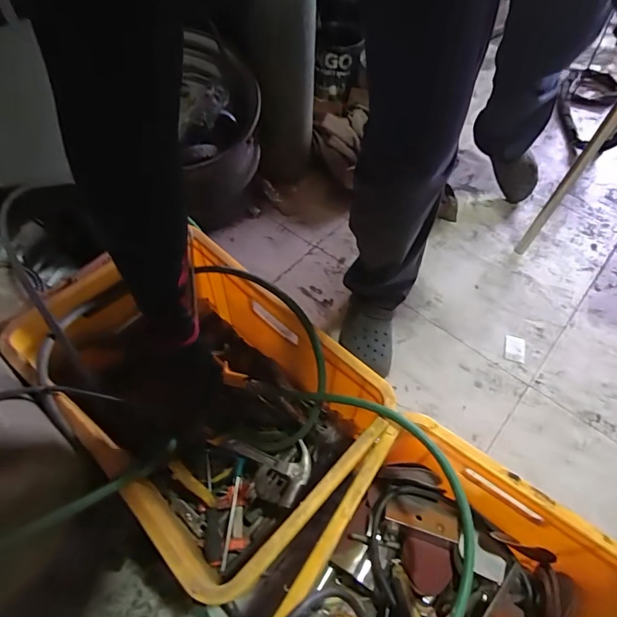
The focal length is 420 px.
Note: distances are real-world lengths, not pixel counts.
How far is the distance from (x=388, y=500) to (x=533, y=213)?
0.948 meters

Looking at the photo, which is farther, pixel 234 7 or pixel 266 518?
pixel 234 7

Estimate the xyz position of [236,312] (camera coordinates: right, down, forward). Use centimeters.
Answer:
(-14.8, 0.9, 87.5)

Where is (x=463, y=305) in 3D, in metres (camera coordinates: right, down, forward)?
(0.389, -0.007, 1.047)

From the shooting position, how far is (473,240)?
116.4cm

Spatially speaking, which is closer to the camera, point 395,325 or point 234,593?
point 234,593

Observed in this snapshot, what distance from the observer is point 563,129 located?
146.2 centimetres

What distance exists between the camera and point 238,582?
468 mm

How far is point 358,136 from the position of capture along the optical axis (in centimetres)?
126.7

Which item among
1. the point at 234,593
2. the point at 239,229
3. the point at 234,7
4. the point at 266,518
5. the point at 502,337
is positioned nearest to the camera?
the point at 234,593

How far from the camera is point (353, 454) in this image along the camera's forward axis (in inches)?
21.62

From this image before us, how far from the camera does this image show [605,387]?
0.909m

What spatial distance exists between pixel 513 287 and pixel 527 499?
2.164ft

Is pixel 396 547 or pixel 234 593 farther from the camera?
pixel 396 547

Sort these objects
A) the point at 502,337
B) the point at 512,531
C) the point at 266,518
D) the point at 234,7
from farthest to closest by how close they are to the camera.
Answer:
the point at 502,337
the point at 234,7
the point at 266,518
the point at 512,531

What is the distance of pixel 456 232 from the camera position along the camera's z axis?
3.854 ft

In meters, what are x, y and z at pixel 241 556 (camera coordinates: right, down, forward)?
(-0.109, 0.404, 0.668)

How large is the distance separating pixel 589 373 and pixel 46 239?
45.39 inches

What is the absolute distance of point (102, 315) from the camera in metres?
0.755

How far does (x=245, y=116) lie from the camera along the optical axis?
95.3 cm

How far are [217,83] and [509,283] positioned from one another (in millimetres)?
827

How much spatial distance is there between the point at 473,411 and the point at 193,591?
2.091 ft

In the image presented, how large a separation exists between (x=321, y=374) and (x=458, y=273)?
62.0 cm
